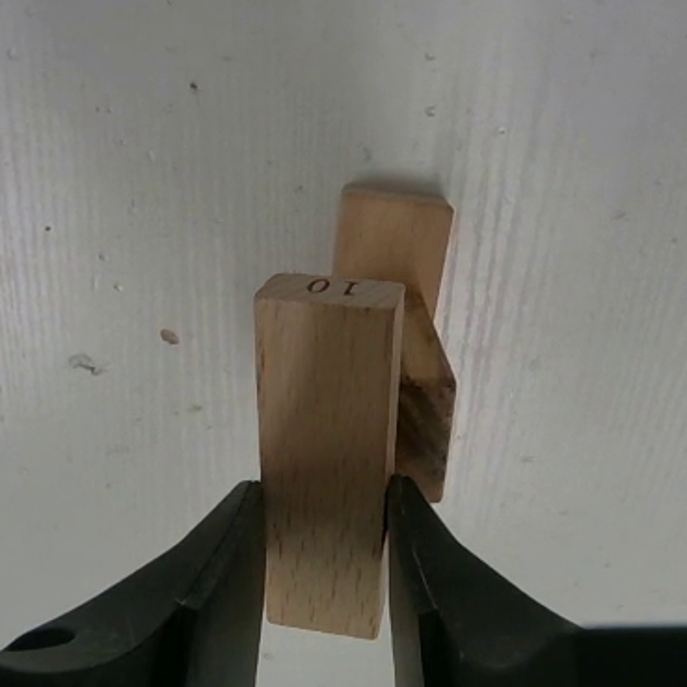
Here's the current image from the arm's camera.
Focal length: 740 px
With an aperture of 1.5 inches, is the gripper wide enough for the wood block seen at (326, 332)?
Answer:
yes
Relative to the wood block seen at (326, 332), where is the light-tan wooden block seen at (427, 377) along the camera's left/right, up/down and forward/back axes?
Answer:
right by 0.9 inches, down by 0.2 inches, forward by 2.0 inches
